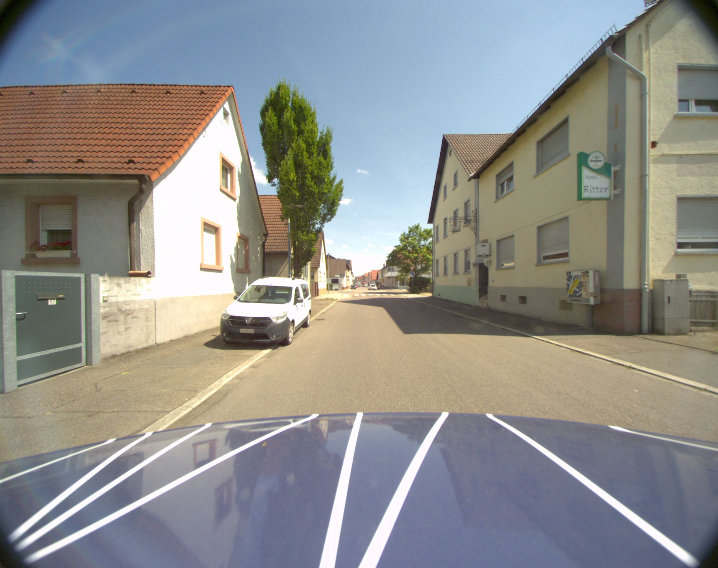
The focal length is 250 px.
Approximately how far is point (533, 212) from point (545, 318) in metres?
4.35

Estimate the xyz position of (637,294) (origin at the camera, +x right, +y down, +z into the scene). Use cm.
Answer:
(738, 22, 671)

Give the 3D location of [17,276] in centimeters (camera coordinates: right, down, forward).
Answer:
(-811, -24, 597)

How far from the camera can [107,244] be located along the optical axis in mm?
5967

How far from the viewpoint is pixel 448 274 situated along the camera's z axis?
21.7m

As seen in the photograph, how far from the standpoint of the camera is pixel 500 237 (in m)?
13.2

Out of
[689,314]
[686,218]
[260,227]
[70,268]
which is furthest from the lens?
[260,227]

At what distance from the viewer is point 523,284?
11288mm

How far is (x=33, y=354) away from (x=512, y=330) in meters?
11.4

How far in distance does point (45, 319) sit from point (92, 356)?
97 centimetres

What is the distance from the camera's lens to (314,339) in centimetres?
781

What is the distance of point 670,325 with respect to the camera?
21.1 feet

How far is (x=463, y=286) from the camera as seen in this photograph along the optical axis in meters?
18.2

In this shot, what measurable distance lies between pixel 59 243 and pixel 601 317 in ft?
48.6

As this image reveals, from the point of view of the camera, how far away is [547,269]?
32.0 feet

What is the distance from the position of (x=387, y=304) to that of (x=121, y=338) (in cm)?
1562

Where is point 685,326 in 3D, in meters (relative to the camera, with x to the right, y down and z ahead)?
(8.23, 1.01, 6.38)

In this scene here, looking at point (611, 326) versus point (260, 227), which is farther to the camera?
point (260, 227)

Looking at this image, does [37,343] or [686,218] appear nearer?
[37,343]

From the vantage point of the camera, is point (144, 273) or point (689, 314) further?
point (689, 314)

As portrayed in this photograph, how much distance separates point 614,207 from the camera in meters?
7.05

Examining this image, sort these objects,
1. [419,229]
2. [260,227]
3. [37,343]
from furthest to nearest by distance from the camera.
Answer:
[419,229]
[260,227]
[37,343]

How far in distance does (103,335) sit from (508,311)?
14.4m
